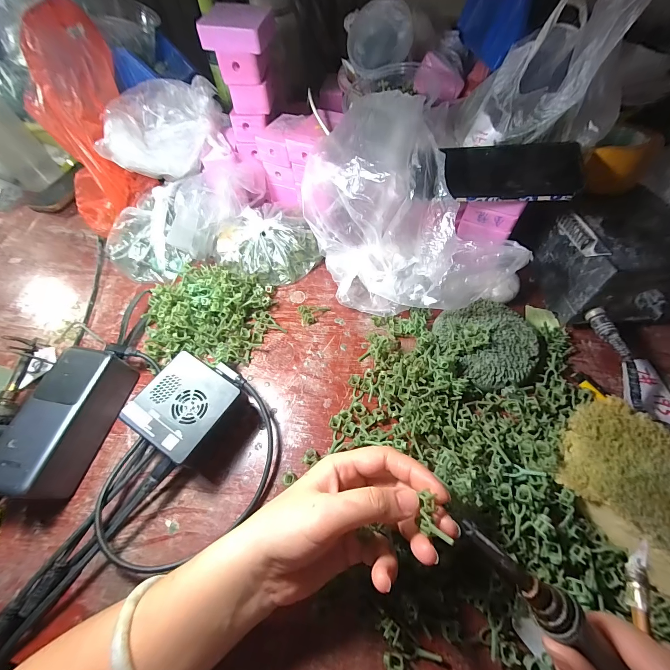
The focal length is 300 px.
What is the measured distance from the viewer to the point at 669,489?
0.217 m

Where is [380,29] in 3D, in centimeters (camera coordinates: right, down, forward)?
(5.9, -39.5, 38.4)

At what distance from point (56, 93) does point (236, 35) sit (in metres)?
0.228

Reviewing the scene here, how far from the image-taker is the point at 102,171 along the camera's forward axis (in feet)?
1.294

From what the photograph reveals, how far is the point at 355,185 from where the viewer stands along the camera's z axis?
0.919 ft

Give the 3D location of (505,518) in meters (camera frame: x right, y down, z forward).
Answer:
(0.133, 0.143, 0.233)

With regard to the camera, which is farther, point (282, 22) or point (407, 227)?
point (282, 22)

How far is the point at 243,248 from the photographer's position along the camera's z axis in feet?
1.247

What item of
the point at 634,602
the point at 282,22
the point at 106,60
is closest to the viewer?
the point at 634,602

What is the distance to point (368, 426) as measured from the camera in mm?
287

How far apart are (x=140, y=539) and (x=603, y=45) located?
1.853 feet

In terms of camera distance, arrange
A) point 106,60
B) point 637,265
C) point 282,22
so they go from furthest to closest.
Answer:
point 282,22 > point 106,60 > point 637,265

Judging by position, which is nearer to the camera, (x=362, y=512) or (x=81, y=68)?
(x=362, y=512)

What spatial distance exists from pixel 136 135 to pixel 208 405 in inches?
14.12

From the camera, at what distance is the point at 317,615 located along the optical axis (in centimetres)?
21.9

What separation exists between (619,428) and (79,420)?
466 millimetres

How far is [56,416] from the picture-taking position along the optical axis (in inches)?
10.21

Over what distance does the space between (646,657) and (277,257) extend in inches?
16.42

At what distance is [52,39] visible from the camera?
32.8 centimetres

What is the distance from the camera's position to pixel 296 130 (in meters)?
0.360

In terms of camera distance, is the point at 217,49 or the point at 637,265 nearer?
the point at 637,265

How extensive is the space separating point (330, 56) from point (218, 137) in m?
0.300

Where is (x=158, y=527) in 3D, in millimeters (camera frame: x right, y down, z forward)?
(-153, 166, 257)
